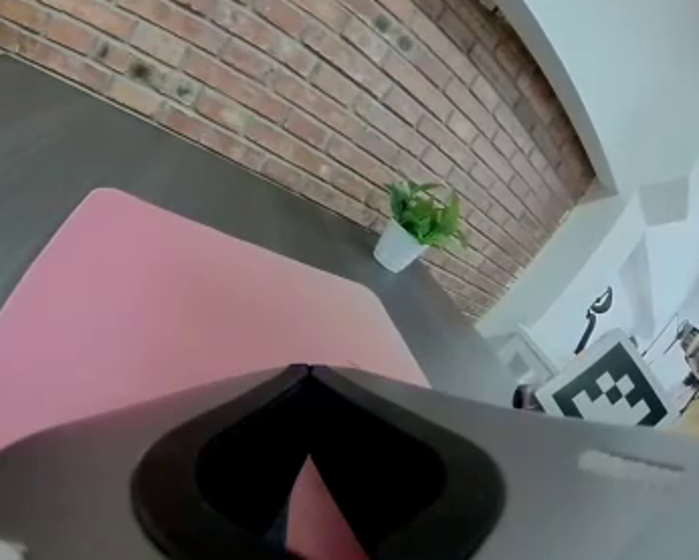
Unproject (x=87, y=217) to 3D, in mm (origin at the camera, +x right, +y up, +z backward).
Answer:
(-252, 51, -225)

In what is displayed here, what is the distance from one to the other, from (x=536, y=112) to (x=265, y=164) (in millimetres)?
852

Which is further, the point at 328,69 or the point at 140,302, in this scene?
the point at 328,69

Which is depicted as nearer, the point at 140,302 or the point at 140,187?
the point at 140,302

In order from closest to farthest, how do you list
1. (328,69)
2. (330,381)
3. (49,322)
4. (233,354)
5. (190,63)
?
(330,381)
(49,322)
(233,354)
(190,63)
(328,69)

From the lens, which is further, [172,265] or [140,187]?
[140,187]

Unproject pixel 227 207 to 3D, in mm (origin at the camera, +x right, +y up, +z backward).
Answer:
(-189, 110, -435)

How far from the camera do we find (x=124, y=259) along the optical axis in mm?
228

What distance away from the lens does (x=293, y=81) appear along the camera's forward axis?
1.775 ft

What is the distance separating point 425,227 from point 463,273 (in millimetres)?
557

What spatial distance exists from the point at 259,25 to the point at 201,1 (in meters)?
0.126

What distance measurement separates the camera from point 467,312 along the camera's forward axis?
1.321 m

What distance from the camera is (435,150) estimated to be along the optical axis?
77.0cm

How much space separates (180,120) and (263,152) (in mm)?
195

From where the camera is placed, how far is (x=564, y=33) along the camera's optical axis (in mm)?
524

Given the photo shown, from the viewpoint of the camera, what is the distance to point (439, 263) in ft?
3.463

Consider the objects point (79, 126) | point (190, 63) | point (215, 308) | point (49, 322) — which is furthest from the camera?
point (190, 63)

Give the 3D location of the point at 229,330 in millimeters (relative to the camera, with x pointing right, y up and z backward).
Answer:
(-107, -48, -264)

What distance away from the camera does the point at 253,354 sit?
26.3cm

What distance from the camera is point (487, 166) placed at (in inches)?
34.16

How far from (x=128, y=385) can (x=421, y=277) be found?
2.378ft

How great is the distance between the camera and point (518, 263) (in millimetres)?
1250

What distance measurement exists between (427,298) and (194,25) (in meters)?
0.764
